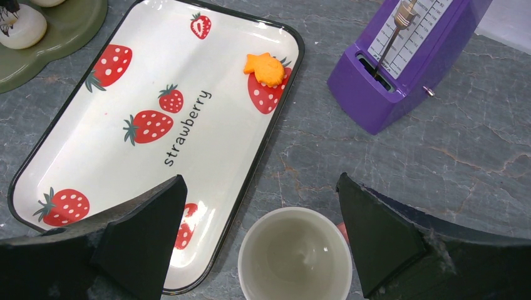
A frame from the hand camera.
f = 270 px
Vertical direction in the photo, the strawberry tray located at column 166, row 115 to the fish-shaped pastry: up.
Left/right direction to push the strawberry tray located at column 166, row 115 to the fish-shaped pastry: right.
